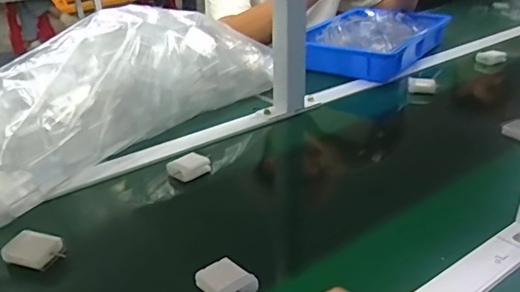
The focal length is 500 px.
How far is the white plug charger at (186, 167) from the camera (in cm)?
68.6
